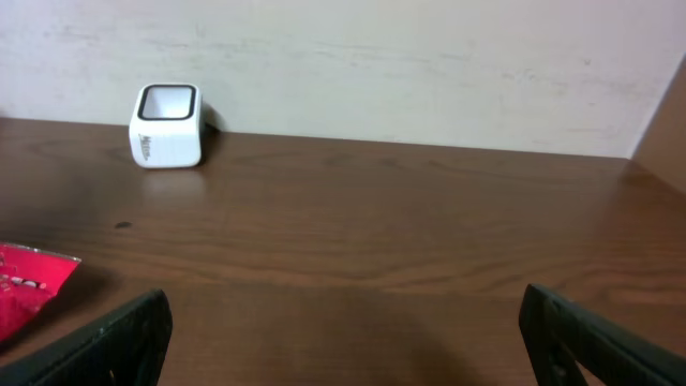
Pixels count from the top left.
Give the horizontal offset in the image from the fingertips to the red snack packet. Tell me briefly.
For the red snack packet: 8.8 inches left.
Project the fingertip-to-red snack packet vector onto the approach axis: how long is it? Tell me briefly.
5.3 inches from the fingertips.
